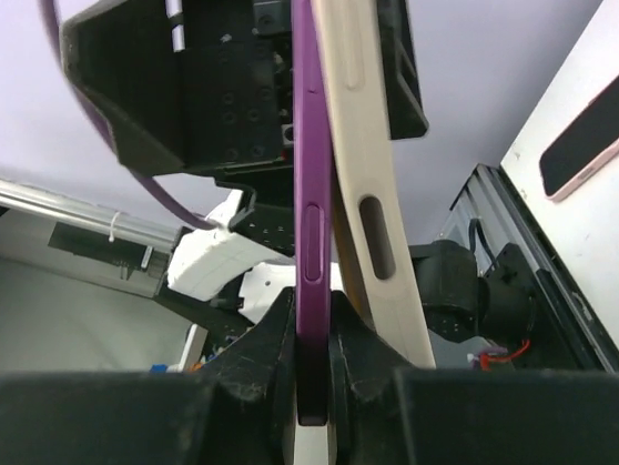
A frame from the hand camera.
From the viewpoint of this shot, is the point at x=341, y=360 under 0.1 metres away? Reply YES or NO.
YES
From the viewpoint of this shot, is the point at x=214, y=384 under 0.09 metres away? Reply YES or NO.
YES
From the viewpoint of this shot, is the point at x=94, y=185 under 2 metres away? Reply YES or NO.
YES
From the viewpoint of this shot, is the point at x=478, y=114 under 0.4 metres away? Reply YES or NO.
NO
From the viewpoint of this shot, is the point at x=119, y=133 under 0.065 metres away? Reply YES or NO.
NO
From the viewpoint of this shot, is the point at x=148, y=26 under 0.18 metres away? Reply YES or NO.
YES
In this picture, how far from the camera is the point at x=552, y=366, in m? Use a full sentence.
The photo places the point at x=552, y=366 at a depth of 0.398 metres.
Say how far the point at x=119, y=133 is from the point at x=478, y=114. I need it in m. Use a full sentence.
The Euclidean distance from the point at x=119, y=133 to the point at x=478, y=114 measures 0.605 metres.
